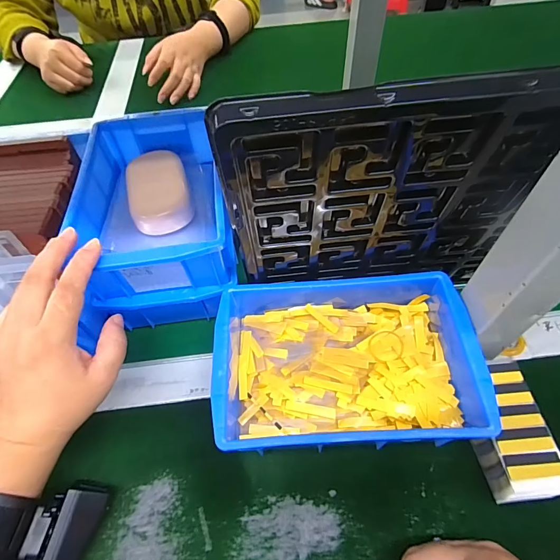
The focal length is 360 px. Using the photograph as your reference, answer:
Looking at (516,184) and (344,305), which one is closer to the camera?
(516,184)

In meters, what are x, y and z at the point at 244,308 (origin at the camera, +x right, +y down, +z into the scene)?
(-0.035, 0.027, 0.351)

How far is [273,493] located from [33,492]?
0.17 m

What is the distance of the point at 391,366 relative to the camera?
30.2cm

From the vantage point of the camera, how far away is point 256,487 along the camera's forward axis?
28.7cm

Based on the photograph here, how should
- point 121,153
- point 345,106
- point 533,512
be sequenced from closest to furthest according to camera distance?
point 345,106
point 533,512
point 121,153

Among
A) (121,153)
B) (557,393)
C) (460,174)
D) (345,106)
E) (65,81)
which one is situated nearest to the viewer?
(345,106)

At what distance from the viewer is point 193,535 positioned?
27.1cm

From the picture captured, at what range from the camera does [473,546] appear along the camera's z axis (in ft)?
0.72

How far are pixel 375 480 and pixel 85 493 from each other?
21.5 cm

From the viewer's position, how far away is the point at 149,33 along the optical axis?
79.6 centimetres

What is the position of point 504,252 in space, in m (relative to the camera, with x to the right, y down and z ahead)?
(0.150, -0.018, 0.242)

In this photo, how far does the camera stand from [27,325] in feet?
0.78

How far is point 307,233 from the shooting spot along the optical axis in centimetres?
26.2

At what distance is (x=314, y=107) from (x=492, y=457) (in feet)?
0.90

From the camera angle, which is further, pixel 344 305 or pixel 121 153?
pixel 121 153

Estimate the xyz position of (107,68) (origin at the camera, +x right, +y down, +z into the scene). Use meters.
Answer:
(-0.331, -0.405, 0.697)

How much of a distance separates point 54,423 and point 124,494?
9.5 cm

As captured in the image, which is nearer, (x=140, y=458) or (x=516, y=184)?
(x=516, y=184)

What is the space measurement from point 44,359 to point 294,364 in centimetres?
18.0

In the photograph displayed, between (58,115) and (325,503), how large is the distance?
2.162 ft

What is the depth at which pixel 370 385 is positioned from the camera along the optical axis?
0.964 feet

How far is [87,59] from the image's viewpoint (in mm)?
624
